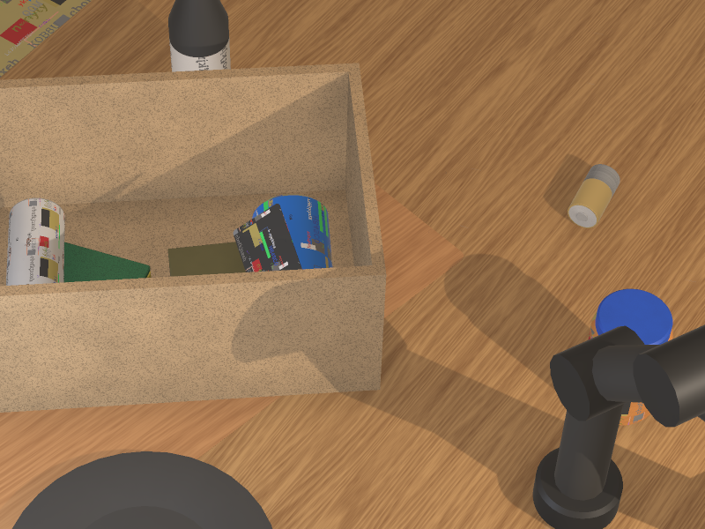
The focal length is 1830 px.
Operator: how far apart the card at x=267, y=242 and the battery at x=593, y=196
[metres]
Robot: Approximately 0.36 m.
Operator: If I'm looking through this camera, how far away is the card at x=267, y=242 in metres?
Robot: Approximately 1.67 m.
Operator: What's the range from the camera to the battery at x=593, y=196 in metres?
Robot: Approximately 1.82 m.
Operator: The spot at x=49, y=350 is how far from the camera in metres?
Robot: Approximately 1.62 m.
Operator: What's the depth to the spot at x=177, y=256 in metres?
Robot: Approximately 1.75 m.
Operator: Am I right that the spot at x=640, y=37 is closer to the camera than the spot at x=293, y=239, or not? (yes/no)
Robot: No.
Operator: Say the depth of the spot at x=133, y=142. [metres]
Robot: Approximately 1.78 m.
